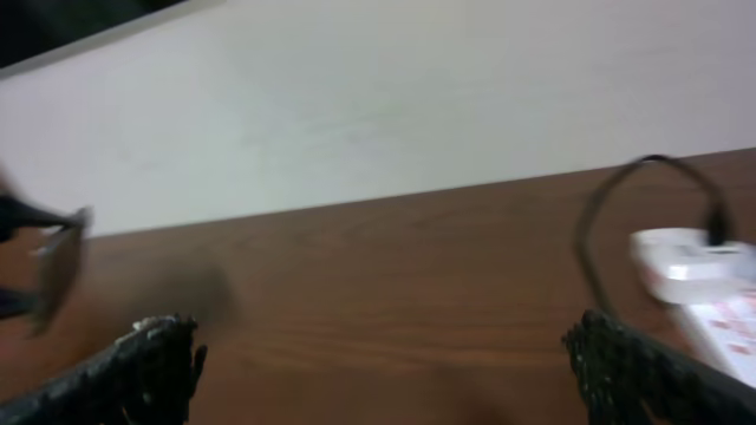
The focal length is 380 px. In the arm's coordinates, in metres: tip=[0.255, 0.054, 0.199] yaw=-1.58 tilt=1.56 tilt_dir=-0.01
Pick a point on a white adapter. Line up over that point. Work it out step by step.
White adapter: at (693, 273)
Spot straight below the gripper: below the image
Gap right in the image ≈ 0.207 m
Gap up in the image ≈ 0.172 m
Image right, in the arm's axes = (cos(yaw), sin(yaw)) = (cos(-1.58), sin(-1.58)) = (-0.009, -1.000)
Image up, in the arm's axes = (-sin(yaw), cos(yaw)) = (1.000, -0.009)
Move = gap right × image right + gap up × image up = 0.207 × (-0.009, -1.000) + 0.172 × (1.000, -0.009) = (0.170, -0.209) m
Goal = tip + move = (0.255, 0.054) + (0.170, -0.209) = (0.425, -0.155) m
Distance to move = √(0.170² + (-0.209)²) = 0.269 m
Lined up before the move (within 0.02 m)? 0.269 ≥ 0.02, so no
